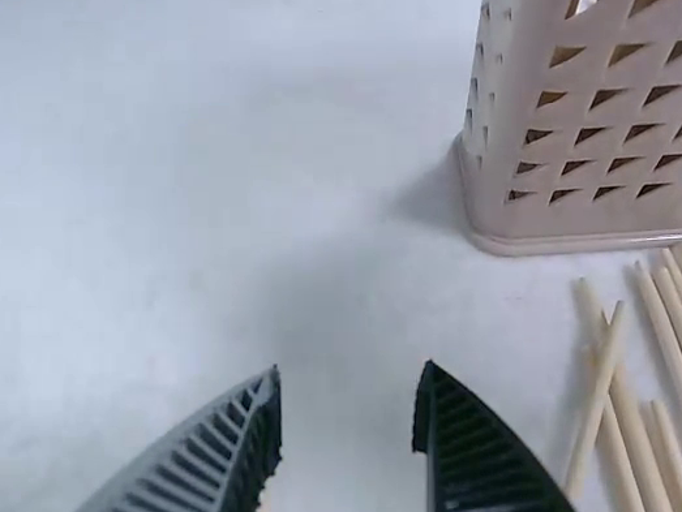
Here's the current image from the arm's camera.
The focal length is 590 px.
Euclidean pixel x=9, y=31–the basket seen at x=607, y=113	37.3 centimeters.
line length pixel x=248, y=287 to pixel x=111, y=61	19.2 centimeters.
distant one of pixel x=111, y=61, the basket seen at x=607, y=113	Pixel x=111, y=61.
pixel x=248, y=287 vs pixel x=9, y=31 closest	Pixel x=248, y=287.
